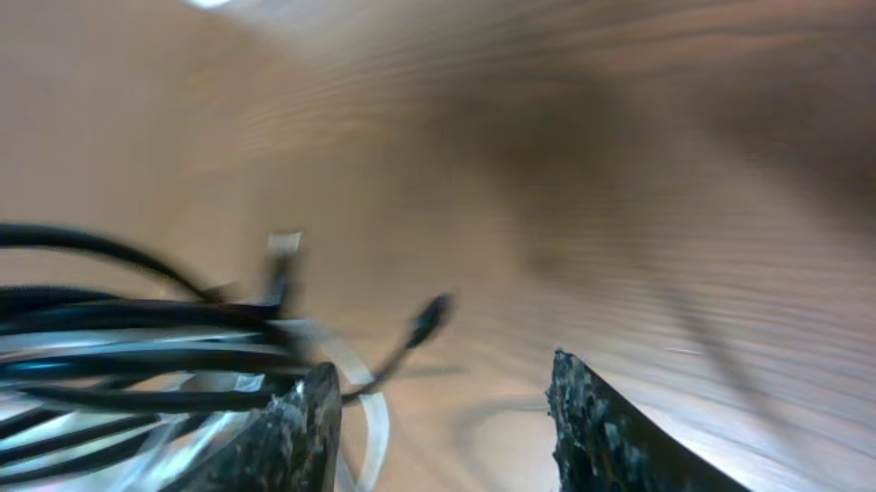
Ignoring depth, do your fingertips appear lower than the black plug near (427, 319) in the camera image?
Yes.
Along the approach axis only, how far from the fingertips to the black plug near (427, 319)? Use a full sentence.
Depth-wise, along the approach, the black plug near (427, 319) lies in front of the fingers by 18.7 cm.
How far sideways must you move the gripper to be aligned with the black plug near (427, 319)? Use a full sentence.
Seen from the wrist camera, the black plug near (427, 319) is offset from the fingertips by 0.6 cm left.
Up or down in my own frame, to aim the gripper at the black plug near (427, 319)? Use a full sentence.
In the tool frame, pointing straight at the black plug near (427, 319) requires the gripper to move down.
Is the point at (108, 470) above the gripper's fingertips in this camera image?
No.
